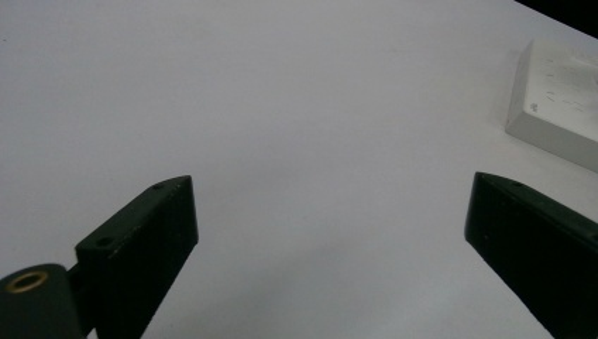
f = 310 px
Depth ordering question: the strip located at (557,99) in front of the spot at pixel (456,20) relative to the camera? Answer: Yep.
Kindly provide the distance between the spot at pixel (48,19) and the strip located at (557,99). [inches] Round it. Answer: It's about 18 in.
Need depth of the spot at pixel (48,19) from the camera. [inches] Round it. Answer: Close to 11 in.
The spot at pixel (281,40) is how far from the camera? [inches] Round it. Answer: Maybe 12 in.
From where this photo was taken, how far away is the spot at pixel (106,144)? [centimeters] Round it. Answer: Estimated at 18 cm.
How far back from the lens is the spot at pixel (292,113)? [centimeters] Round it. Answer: Depth: 23 cm.
